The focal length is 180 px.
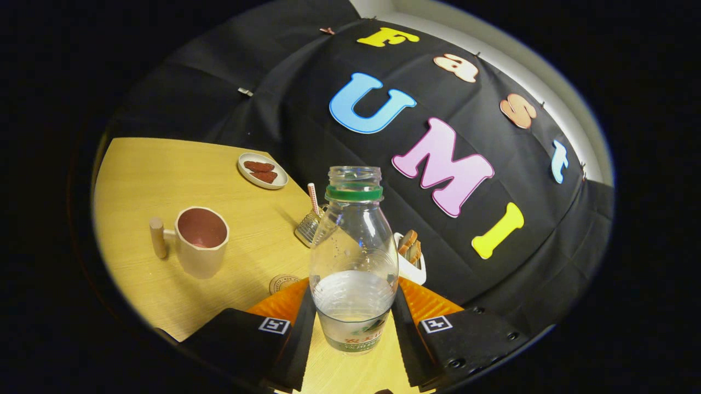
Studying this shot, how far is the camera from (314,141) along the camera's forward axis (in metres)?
0.704

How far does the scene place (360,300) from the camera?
0.093 meters

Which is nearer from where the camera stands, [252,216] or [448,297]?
[252,216]

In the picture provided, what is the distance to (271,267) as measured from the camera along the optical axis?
0.307 m

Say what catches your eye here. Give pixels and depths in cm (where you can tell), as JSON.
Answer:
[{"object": "wire holder", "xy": [308, 225]}, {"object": "clear plastic bottle", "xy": [353, 241]}, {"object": "round coaster", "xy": [281, 283], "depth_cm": 28.5}, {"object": "wooden table", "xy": [142, 180]}, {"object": "small plate", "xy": [263, 171], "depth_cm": 57.4}, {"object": "pinkish cup", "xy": [202, 238]}]

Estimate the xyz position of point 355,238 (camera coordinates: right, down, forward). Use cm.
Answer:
(0.0, 2.1, 9.3)

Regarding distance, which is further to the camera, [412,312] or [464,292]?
[464,292]

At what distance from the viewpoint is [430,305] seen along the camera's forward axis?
8.5 centimetres

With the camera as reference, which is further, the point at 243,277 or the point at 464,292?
the point at 464,292

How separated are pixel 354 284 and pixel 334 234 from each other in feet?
0.116

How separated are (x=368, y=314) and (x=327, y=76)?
38.37 inches

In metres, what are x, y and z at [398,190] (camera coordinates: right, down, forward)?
(0.159, -0.059, 0.645)

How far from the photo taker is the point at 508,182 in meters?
0.540

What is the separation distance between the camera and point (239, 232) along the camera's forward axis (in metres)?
0.324

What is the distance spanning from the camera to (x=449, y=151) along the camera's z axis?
57.9 cm

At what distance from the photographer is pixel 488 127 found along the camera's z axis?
53.0 cm

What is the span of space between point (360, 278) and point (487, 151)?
0.755 metres

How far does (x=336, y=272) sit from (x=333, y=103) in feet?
2.590
